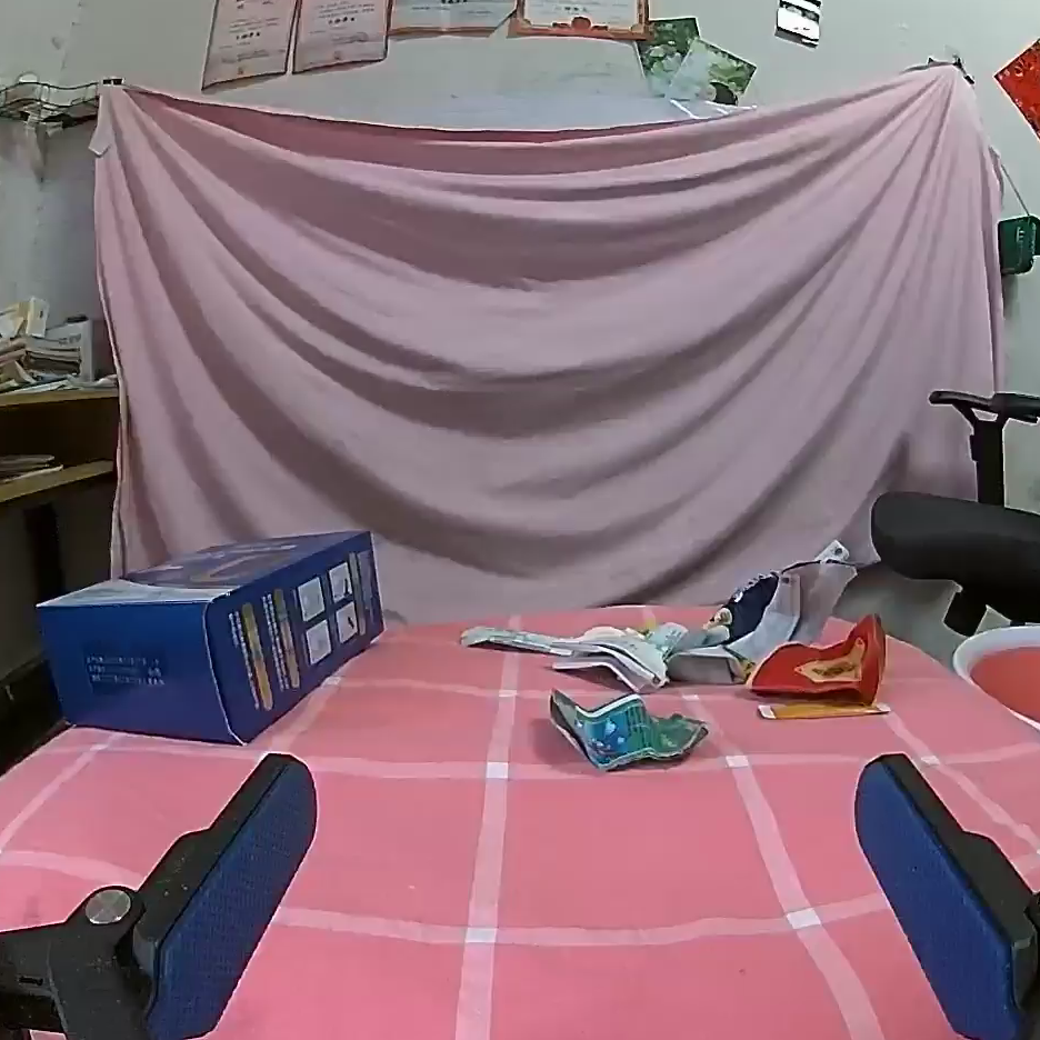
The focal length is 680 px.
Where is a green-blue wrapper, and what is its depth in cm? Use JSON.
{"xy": [626, 729], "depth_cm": 30.8}
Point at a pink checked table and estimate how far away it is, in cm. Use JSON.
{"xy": [462, 933], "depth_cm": 19.3}
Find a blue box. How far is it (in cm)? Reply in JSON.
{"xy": [219, 632], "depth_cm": 28.6}
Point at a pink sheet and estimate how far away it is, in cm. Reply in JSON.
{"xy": [541, 335], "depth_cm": 115.8}
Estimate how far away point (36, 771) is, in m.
0.250
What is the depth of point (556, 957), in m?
0.183
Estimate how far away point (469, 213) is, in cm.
109.1
